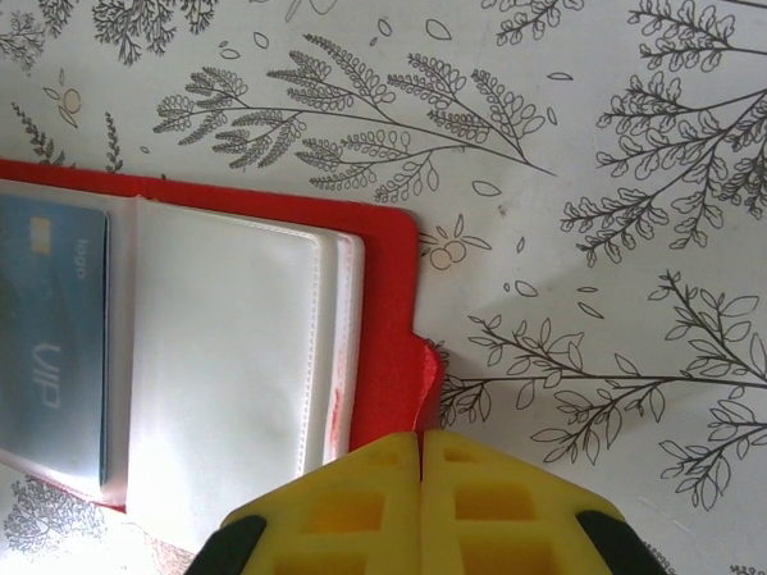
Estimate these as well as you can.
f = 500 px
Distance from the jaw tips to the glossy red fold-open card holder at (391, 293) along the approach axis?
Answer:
About 1.4in.
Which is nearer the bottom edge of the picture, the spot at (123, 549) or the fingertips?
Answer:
The spot at (123, 549).
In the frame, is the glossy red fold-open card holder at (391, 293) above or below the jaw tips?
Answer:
Above.
